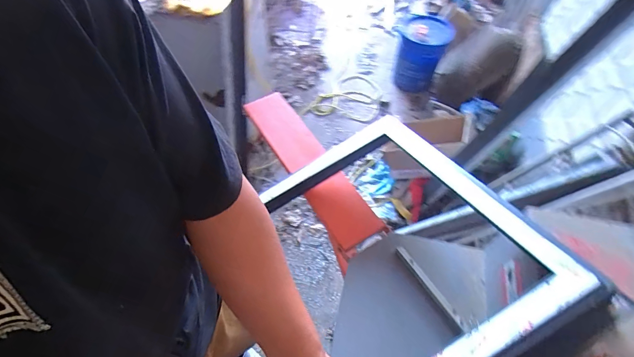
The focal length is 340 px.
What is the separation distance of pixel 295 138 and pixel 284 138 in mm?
32

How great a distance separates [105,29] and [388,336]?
73.0 centimetres

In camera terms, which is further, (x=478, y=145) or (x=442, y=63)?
(x=442, y=63)

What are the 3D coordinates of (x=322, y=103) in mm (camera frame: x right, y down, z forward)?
(39, -489, 2185)

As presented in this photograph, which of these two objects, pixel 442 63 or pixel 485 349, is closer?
pixel 485 349

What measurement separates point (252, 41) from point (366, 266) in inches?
60.54

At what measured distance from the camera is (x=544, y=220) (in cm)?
60.8

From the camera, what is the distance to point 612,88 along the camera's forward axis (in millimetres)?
1162

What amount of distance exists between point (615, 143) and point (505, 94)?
96.2cm

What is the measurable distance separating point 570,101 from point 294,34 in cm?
180.7

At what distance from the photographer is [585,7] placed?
1354 mm

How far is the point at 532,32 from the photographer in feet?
5.62

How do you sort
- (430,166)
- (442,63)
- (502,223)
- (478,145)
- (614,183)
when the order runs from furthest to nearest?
(442,63)
(478,145)
(614,183)
(430,166)
(502,223)

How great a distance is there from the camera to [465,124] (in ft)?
5.14

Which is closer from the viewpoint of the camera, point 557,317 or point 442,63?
point 557,317

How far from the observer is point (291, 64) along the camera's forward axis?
7.729 ft

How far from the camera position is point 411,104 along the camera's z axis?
216.0 cm

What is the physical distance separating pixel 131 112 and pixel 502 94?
6.825 feet

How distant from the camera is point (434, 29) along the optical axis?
6.607 feet

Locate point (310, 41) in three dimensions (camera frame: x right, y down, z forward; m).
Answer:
(-0.052, -1.033, 2.538)

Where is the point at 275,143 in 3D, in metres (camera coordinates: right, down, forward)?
(-0.120, -0.099, 0.972)

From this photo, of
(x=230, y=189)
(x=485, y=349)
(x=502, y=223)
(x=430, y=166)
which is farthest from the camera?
(x=430, y=166)

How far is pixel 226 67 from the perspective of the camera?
1.47 meters
